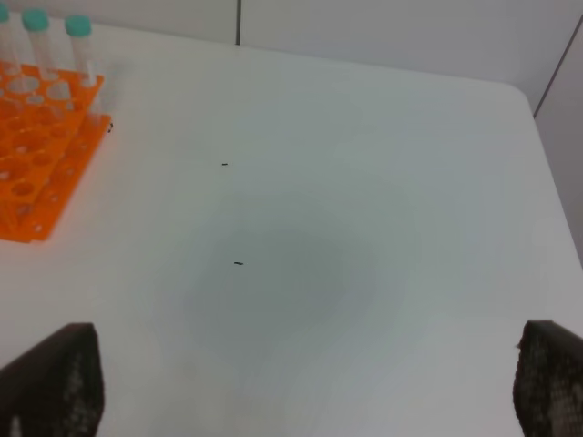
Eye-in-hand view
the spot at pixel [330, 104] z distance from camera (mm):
654
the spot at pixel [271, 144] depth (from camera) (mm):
592
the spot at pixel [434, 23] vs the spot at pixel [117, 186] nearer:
spot at pixel [117, 186]
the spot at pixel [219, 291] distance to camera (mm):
459
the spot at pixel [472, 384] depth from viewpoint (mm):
428
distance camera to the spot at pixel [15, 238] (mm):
464
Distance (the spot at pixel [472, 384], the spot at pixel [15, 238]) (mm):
386
